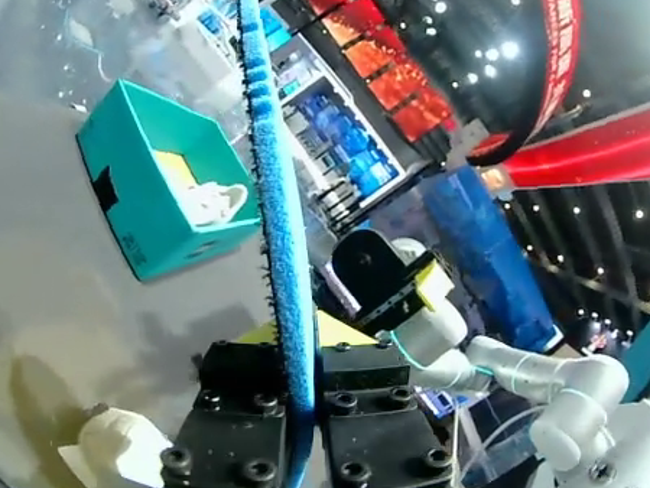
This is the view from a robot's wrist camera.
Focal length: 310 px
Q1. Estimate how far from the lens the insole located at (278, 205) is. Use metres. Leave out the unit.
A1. 0.057

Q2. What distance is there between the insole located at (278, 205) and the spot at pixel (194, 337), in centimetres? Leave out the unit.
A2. 46.9

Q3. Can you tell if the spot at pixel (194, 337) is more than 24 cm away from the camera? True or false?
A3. true

